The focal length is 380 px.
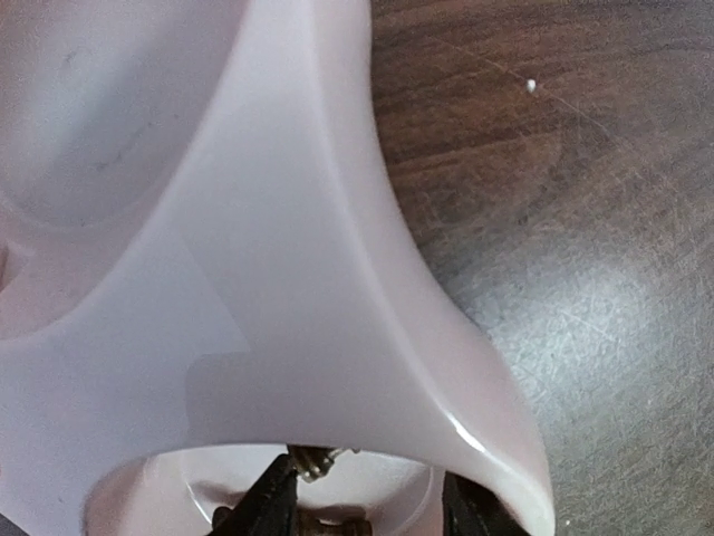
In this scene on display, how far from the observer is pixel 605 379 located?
4.87 inches

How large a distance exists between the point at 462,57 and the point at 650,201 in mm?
84

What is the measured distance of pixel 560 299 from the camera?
0.11 metres

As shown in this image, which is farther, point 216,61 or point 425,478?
point 425,478

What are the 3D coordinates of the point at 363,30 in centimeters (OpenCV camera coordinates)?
(-0.1, -6.6, 8.5)

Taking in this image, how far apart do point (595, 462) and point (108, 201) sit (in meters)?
0.21

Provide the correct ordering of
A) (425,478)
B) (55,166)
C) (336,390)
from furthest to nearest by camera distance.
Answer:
(425,478), (55,166), (336,390)

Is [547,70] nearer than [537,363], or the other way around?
[547,70]

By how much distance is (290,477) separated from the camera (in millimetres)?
87

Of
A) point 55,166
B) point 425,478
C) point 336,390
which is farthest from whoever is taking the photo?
point 425,478

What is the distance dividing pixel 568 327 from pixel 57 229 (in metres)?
0.17

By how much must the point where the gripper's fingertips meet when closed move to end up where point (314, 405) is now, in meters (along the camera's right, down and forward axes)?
(-0.009, -0.033, -0.038)

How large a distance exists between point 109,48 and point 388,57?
0.251ft

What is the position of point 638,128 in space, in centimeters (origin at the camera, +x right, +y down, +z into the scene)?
(9.3, -5.1, 9.9)

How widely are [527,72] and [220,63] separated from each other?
84 mm

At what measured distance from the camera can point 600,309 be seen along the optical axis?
0.12 m

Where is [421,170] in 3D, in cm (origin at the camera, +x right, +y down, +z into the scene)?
(1.4, -2.9, 9.7)

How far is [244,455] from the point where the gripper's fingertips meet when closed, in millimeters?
45

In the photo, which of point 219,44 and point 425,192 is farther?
point 425,192

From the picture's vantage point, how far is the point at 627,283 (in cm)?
11.4

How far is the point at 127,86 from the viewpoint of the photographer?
0.247 ft

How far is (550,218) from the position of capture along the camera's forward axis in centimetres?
10.4

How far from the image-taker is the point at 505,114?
0.10 metres

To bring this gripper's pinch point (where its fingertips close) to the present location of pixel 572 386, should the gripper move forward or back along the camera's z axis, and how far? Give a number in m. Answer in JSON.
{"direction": "forward", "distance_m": 0.029}

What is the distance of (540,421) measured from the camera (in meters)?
0.12

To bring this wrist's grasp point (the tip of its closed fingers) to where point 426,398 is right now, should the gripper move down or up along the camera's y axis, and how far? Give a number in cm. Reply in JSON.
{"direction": "up", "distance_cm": 3.4}

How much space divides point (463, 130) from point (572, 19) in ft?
0.19
